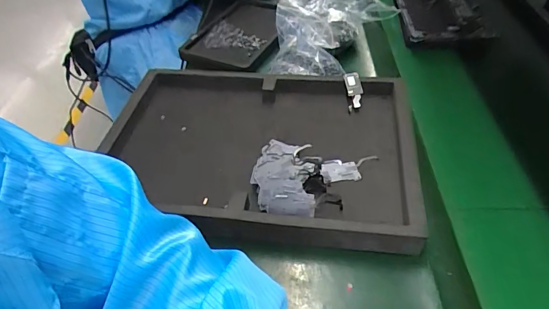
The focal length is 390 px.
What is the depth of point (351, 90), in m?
0.598
